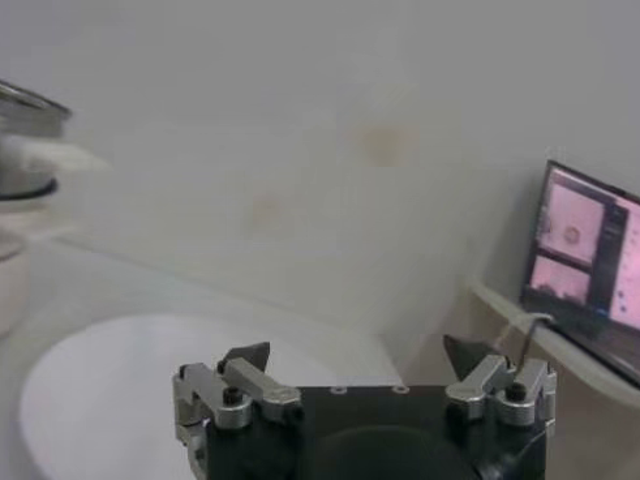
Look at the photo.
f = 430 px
Q: what is distance of point 339,101 to the camera
A: About 68.9 cm from the camera.
Q: Does the camera see point 602,221 from a shorter distance than point 28,397?
A: No
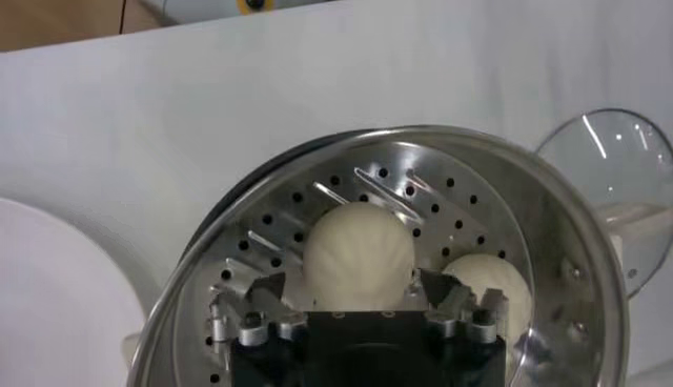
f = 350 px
Q: what is distance of the bun located at 360,252 to the camera
A: About 20.3 cm from the camera.
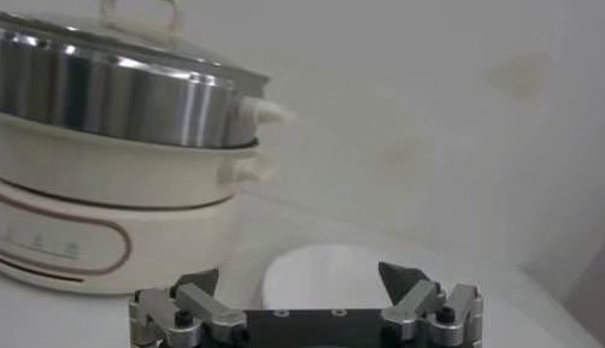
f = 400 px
Q: what is distance of the plate located at 340,279 to the camera
A: About 48.4 cm from the camera.
